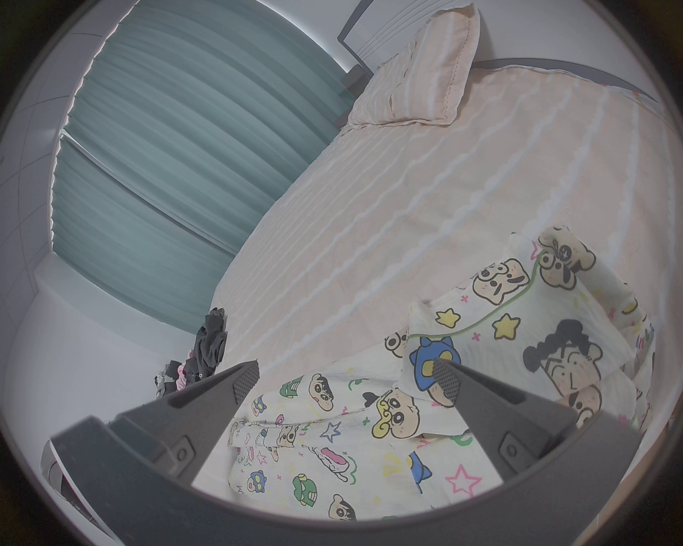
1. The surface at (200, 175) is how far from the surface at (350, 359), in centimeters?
Roughly 166 centimeters in a straight line.
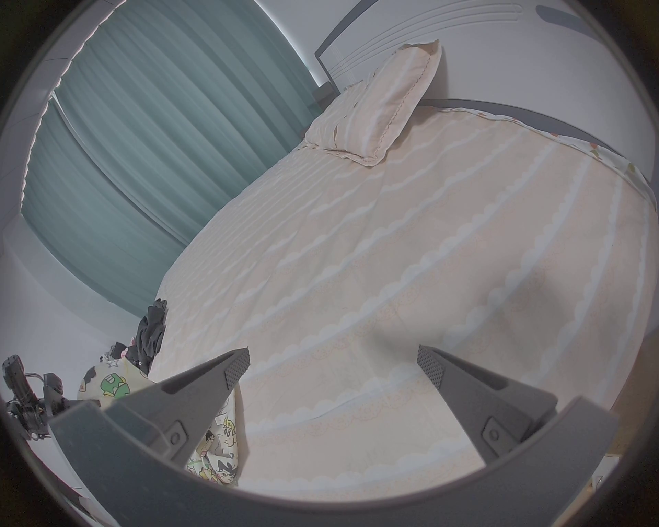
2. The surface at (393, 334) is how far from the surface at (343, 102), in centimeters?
Roughly 85 centimeters in a straight line.
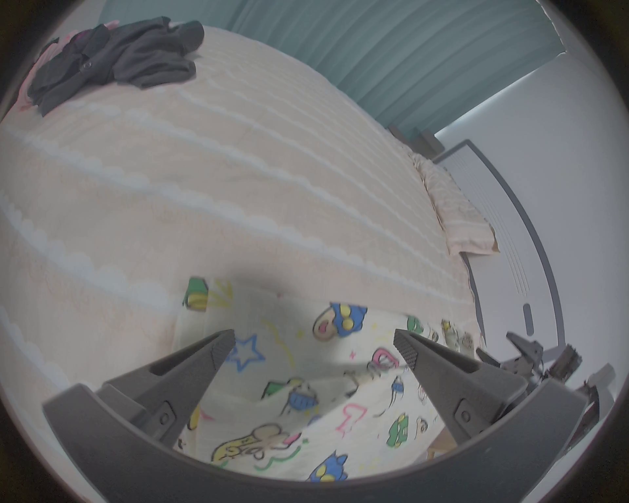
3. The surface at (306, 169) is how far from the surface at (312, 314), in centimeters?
Roughly 18 centimeters in a straight line.
